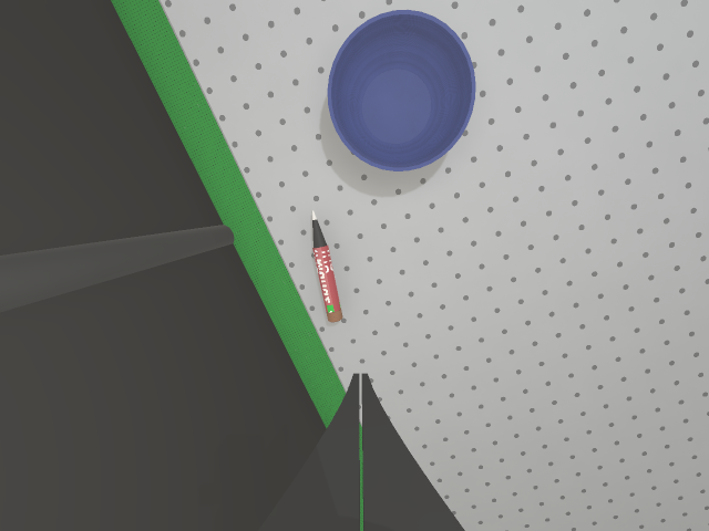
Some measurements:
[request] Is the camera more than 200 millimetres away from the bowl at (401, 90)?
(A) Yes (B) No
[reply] A
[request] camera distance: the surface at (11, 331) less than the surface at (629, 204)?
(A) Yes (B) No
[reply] B
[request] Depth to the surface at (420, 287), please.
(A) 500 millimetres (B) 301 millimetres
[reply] B
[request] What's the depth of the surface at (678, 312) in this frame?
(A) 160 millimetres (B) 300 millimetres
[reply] B
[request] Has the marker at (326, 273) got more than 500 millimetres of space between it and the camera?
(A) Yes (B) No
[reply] B
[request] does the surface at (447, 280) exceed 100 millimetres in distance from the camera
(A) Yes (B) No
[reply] A
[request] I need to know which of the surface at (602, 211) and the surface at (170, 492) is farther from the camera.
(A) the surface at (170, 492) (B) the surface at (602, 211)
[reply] A
